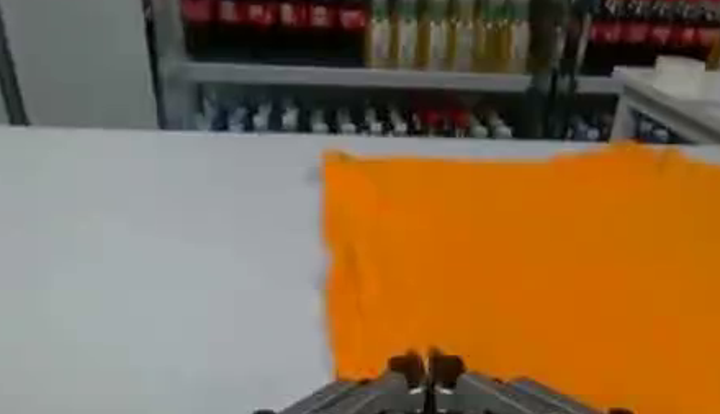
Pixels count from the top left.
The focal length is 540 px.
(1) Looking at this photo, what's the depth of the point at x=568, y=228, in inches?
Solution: approximately 19.2 inches
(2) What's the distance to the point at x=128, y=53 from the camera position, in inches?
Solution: approximately 73.1 inches
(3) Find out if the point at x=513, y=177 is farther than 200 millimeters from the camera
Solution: yes
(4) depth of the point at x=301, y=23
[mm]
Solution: approximately 1317 millimeters
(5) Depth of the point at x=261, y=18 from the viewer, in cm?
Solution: approximately 130.6 centimeters
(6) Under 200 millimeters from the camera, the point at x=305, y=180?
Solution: no
